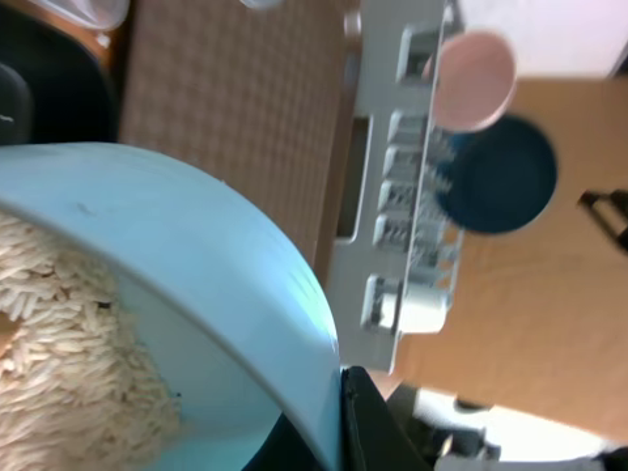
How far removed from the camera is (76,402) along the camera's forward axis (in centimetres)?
13.7

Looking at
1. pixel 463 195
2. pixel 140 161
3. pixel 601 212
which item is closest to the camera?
pixel 140 161

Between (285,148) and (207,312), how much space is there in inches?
13.49

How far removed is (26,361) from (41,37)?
5.04 inches

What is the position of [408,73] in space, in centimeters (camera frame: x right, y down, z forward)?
(10.8, -18.3, 47.6)

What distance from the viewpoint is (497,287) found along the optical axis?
3.376 ft

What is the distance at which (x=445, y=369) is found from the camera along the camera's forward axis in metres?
1.08

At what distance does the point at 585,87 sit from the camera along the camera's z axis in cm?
95.1

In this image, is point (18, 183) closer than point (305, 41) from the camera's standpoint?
Yes

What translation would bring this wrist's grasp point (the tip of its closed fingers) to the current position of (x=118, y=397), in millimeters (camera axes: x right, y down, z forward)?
(-68, 20, 47)

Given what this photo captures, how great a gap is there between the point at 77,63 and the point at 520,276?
1034mm

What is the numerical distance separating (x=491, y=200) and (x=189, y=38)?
1.900ft

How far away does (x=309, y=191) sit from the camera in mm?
450

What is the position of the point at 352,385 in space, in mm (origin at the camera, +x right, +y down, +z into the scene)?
(7, 28, 80)

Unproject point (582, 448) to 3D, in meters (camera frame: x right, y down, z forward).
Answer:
(0.652, 0.516, 0.993)

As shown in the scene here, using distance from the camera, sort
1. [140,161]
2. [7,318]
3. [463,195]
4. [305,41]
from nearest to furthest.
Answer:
1. [140,161]
2. [7,318]
3. [305,41]
4. [463,195]

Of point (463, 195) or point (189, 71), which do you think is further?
point (463, 195)

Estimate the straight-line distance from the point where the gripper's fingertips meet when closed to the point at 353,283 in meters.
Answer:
0.41

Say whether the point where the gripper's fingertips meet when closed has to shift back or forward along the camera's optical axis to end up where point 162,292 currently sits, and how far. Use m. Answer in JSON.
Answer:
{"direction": "back", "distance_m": 0.034}

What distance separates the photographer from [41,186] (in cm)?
6.7

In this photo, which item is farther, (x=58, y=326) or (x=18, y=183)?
(x=58, y=326)

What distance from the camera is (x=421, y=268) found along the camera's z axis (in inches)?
35.69

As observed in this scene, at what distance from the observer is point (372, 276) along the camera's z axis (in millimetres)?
490

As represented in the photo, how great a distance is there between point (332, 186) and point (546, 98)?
0.78 m

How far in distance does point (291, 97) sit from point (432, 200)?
43.2 cm

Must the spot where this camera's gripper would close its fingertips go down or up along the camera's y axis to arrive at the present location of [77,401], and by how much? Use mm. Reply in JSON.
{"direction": "down", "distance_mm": 19}

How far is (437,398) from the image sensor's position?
4.010 feet
